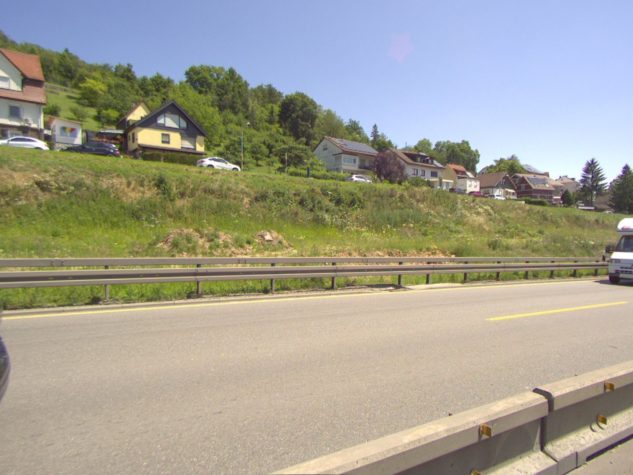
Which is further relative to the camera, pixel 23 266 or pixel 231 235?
pixel 231 235

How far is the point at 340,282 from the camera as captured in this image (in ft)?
38.8

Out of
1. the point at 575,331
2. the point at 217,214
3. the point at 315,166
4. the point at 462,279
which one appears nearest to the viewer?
the point at 575,331

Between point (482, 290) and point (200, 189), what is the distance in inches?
944

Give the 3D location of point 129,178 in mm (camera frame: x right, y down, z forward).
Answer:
(-13329, -4025, 27498)

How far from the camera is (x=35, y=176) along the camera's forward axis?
23.5 m

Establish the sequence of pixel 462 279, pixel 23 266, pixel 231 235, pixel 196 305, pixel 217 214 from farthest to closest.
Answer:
pixel 217 214 → pixel 231 235 → pixel 462 279 → pixel 196 305 → pixel 23 266

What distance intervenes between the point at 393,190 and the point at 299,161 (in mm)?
24484

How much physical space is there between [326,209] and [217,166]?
13855 millimetres

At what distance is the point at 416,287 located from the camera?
1196cm

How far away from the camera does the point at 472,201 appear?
52.1 meters

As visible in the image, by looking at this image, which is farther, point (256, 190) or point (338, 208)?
point (338, 208)

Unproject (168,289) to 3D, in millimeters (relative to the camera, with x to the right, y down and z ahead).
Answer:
(-3599, 1212, 9379)

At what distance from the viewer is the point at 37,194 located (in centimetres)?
2212

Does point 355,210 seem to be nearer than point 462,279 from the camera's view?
No

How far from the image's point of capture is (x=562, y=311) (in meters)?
8.36

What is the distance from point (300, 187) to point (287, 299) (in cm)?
2730

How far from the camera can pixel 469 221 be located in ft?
142

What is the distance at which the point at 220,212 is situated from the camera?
89.5 feet

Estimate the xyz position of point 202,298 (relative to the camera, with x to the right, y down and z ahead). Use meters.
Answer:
(-2.53, 1.30, 8.57)

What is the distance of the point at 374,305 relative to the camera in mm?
8505

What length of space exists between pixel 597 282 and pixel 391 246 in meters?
8.91

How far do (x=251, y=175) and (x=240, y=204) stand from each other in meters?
7.21
